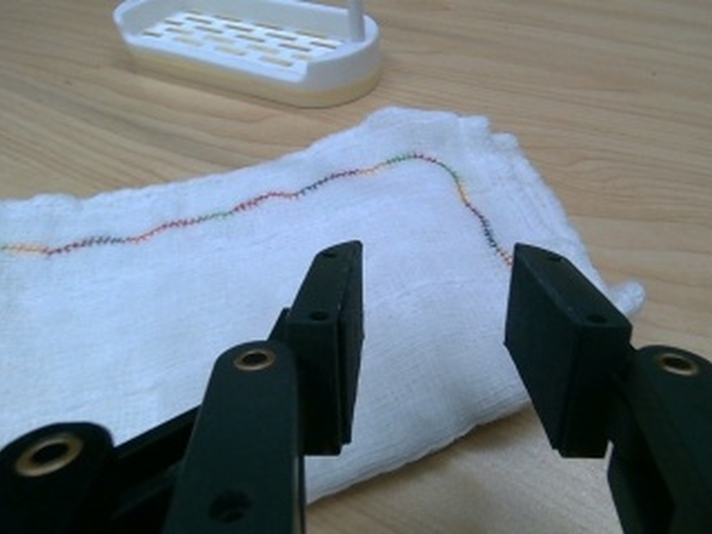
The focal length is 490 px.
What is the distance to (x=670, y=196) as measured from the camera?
189 millimetres

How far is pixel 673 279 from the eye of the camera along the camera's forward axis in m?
0.161

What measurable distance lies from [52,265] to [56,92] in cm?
15.8

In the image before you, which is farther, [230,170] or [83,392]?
[230,170]

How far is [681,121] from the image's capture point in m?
0.222

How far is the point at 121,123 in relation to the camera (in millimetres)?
262

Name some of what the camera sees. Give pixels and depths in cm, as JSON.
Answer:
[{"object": "white cloth", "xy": [203, 290], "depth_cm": 16.9}]

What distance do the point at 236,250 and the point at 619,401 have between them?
5.60 inches

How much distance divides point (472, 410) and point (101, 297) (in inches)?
5.07

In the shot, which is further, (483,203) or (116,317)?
(483,203)

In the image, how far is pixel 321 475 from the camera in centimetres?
12.3

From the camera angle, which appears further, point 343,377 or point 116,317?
point 116,317

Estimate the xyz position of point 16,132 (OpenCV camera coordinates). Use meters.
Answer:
(-0.174, -0.070, 0.264)

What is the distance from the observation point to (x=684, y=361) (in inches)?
2.58

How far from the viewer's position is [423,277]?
162 millimetres

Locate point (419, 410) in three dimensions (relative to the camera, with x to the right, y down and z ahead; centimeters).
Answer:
(1.7, 3.9, 13.0)

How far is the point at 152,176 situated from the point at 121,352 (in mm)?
101

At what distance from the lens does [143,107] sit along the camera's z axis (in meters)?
0.271
